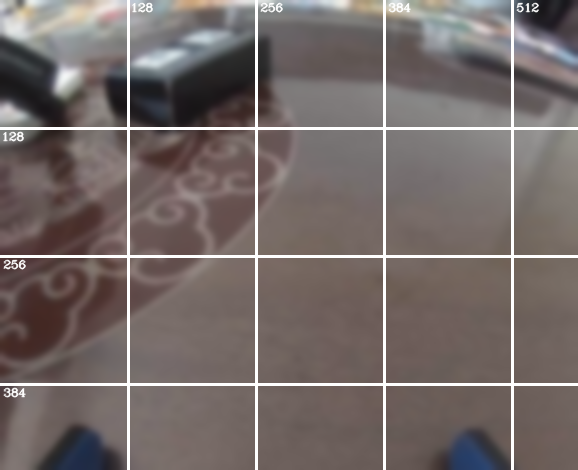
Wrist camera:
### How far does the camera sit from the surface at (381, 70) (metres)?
Approx. 0.311 m

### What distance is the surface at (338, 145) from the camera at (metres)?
Approx. 0.220 m

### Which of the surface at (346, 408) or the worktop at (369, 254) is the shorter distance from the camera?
The surface at (346, 408)

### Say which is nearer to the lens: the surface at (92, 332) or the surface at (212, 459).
The surface at (212, 459)

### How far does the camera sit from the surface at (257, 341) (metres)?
Approx. 0.131 m

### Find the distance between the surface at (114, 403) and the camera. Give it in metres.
Approx. 0.112 m

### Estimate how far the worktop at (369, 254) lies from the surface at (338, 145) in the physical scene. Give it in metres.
Approx. 0.081 m

